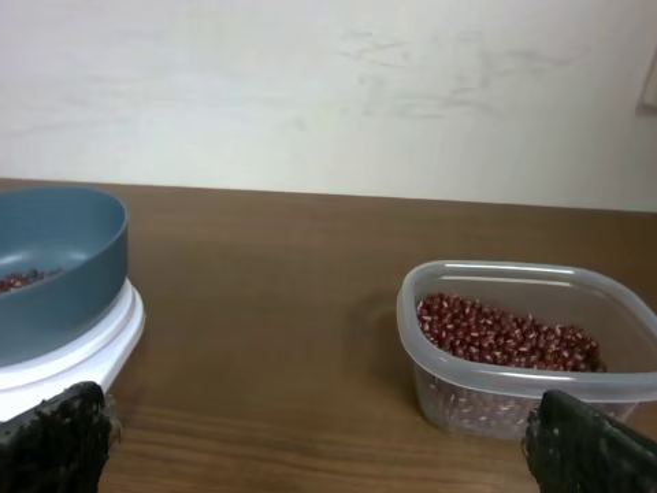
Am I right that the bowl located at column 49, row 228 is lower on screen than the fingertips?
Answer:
no
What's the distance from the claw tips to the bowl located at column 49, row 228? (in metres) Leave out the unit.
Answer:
0.368
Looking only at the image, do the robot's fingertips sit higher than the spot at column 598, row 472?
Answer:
yes
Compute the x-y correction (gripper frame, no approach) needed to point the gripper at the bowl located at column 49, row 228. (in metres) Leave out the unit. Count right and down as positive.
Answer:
-0.236, 0.071
